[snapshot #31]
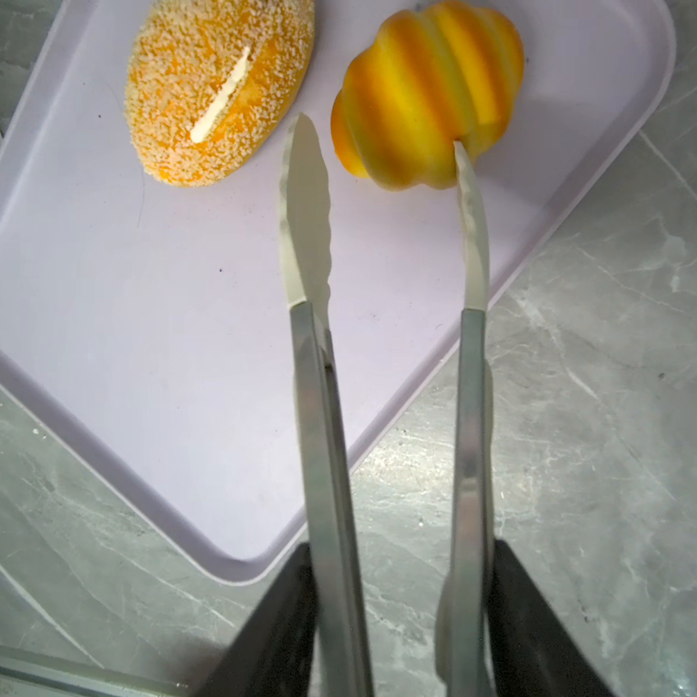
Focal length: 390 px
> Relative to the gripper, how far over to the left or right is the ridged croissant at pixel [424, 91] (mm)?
11 millimetres right.
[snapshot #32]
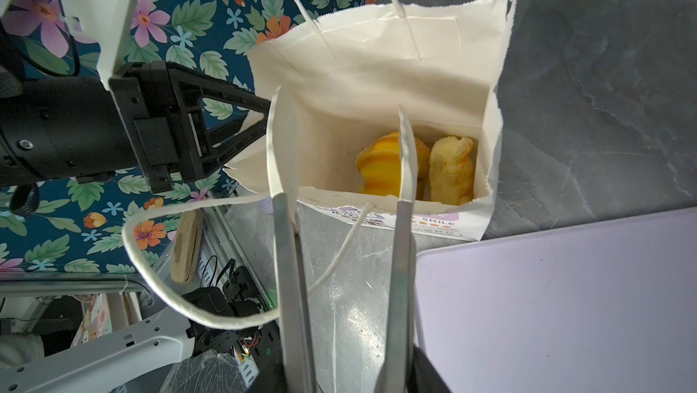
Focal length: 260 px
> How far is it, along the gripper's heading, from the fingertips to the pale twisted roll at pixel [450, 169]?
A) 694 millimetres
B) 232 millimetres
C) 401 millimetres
B)
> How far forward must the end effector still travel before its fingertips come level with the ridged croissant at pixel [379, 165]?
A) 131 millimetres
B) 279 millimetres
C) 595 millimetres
B)
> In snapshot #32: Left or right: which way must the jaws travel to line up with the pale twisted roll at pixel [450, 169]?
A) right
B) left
A)
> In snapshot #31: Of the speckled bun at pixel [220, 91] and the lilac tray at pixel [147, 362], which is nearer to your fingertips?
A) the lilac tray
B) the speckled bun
B)
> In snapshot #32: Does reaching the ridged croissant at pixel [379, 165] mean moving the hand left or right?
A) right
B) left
A)
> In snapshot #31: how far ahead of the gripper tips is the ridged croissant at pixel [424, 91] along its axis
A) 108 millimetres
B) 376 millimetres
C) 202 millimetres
A)
